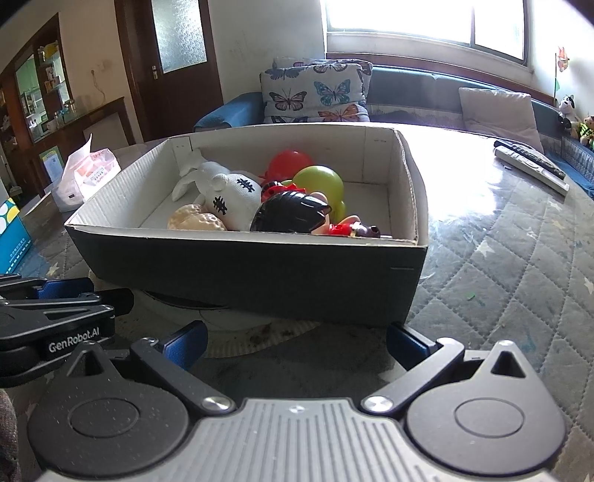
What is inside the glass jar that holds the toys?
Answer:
It's an open box, not a glass jar; it holds toys.
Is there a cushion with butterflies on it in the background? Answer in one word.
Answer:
Yes
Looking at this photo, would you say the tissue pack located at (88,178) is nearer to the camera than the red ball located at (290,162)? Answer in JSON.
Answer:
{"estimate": false}
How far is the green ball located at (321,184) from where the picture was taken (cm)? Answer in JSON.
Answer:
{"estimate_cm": 21.7}
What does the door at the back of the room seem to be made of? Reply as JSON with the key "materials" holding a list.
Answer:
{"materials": ["wood", "glass"]}
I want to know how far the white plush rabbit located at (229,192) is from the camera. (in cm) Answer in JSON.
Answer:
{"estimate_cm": 22.4}
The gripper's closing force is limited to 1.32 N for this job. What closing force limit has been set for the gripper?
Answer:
1.32 N
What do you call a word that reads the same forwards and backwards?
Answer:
A palindrome
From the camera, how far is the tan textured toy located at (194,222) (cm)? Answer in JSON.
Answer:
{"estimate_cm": 20.4}
